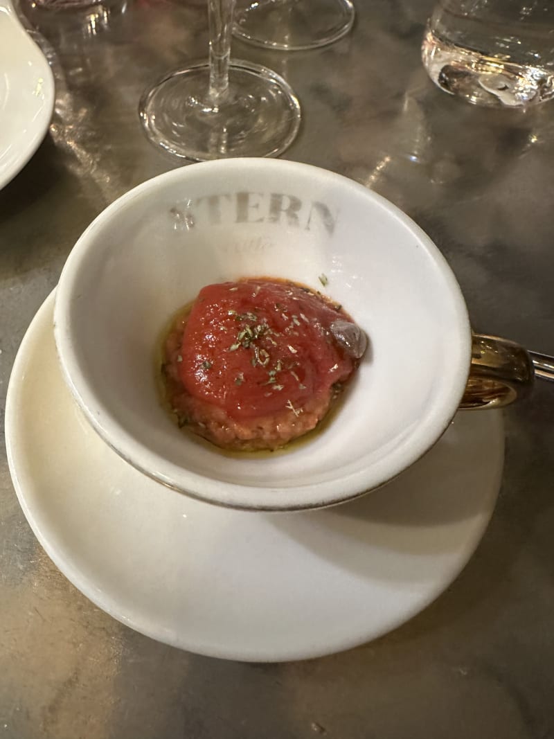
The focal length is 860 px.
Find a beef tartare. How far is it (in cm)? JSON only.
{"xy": [257, 363], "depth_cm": 24.5}
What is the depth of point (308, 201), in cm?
25.2
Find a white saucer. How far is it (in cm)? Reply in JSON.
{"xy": [242, 550], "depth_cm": 23.5}
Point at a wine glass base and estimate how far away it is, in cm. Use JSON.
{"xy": [224, 120], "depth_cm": 37.3}
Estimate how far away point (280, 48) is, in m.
0.40
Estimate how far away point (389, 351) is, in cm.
24.6
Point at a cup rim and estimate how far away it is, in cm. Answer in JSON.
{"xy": [217, 485], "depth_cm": 19.9}
